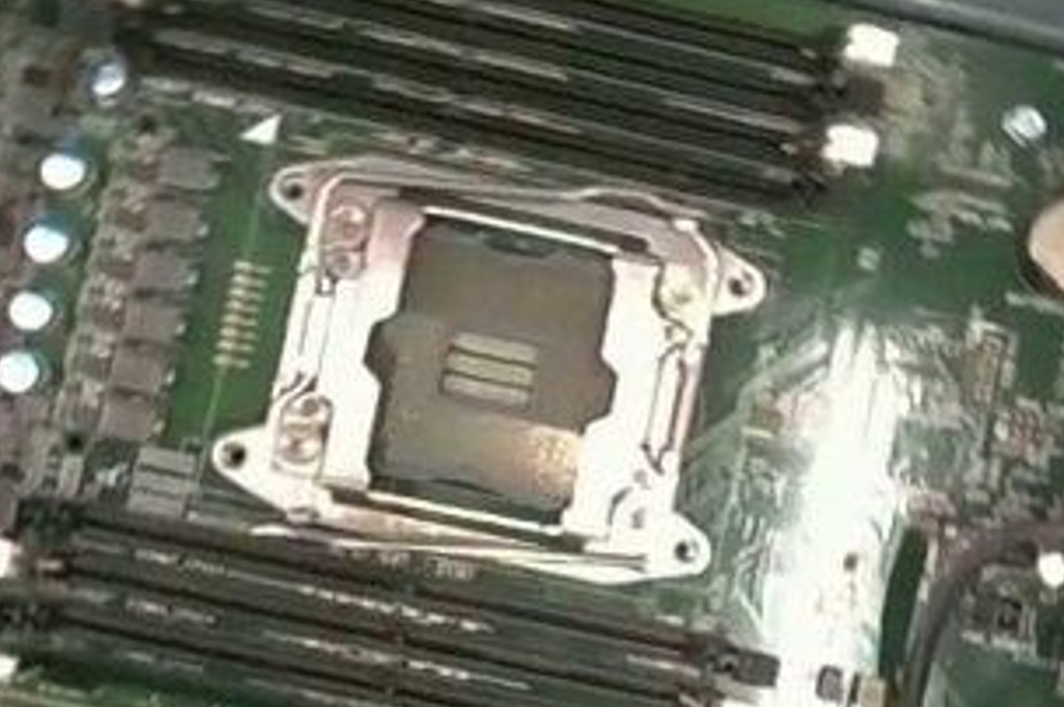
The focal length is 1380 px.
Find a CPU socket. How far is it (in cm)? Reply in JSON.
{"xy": [498, 337], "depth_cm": 28.4}
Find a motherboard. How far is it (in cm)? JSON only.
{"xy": [358, 383], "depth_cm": 27.7}
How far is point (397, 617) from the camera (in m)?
0.283
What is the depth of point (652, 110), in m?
0.286
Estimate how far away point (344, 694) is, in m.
0.282
